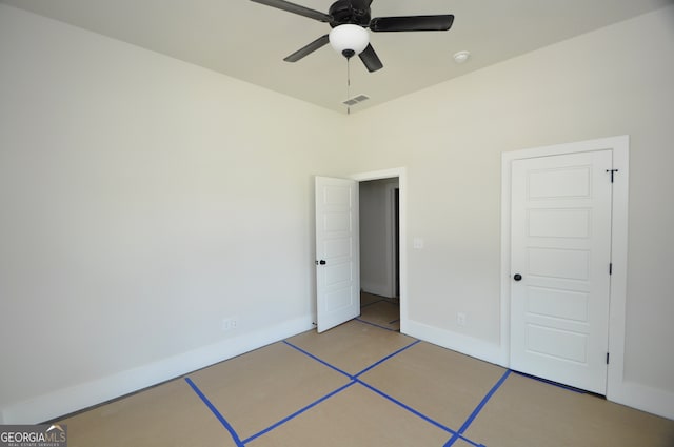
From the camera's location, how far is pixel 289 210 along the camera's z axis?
3768mm

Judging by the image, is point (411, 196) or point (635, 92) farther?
point (411, 196)

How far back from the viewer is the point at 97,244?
243 cm

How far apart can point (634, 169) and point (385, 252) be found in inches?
149

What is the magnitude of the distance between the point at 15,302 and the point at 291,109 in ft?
10.7

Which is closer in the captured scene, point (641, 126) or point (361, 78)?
point (641, 126)

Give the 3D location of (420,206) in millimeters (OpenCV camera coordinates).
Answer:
(1085, -218, 3627)

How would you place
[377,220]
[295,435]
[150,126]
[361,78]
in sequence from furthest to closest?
[377,220] → [361,78] → [150,126] → [295,435]

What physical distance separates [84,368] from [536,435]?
3587 millimetres

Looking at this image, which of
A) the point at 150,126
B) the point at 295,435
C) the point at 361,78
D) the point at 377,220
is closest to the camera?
the point at 295,435

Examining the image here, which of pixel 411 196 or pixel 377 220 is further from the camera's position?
pixel 377 220

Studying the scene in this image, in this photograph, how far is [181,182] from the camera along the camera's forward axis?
287 cm

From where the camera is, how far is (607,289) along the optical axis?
2.41m

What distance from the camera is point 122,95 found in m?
2.54

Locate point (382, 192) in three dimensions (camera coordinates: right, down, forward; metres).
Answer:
(0.92, -0.61, 5.62)

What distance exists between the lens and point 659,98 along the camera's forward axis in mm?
2189

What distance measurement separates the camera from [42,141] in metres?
2.22

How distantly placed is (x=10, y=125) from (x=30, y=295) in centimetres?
130

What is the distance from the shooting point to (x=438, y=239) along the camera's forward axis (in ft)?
11.3

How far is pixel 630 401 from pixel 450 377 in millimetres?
1369

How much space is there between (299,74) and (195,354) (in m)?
3.24

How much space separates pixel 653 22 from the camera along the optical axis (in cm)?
220

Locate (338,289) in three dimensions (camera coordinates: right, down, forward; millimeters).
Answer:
(23, 973, 4105)
